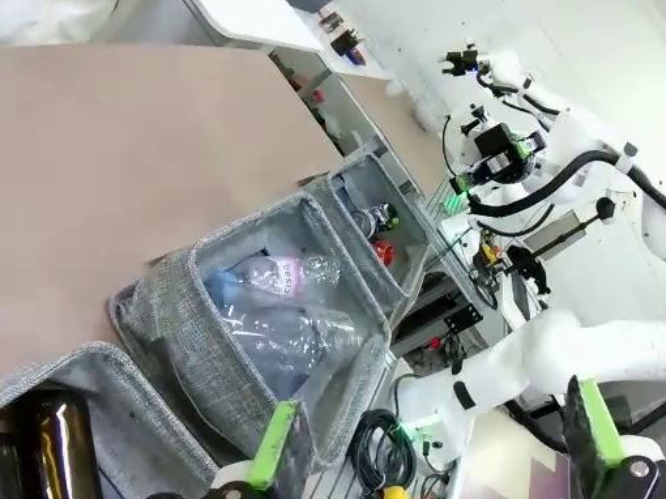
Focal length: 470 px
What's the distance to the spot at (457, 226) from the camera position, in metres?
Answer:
1.896
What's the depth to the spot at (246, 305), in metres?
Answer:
0.498
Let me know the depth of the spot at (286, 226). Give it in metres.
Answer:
0.599
